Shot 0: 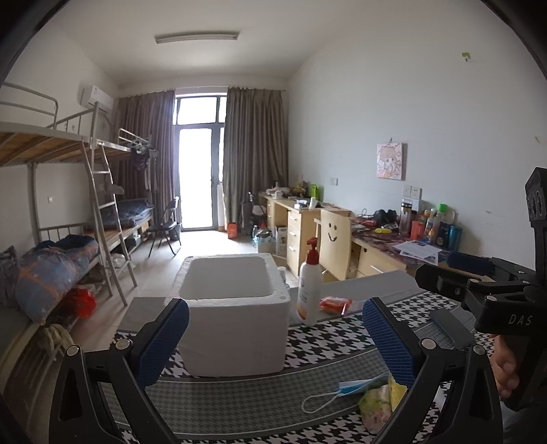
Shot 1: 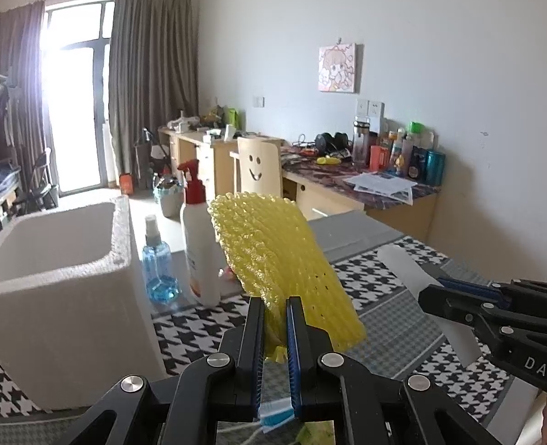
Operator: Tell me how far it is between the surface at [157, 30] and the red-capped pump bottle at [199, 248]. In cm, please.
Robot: About 378.3 centimetres
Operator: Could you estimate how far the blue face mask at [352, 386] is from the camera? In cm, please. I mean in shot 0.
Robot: About 24.8 centimetres
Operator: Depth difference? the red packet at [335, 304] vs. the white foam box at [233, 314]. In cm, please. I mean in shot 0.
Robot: About 23.0 centimetres
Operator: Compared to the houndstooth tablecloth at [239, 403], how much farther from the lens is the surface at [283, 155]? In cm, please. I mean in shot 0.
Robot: About 348.4 centimetres
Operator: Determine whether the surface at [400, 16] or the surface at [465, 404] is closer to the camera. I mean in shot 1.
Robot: The surface at [465, 404]
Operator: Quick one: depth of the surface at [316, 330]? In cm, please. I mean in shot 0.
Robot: About 43.0 centimetres
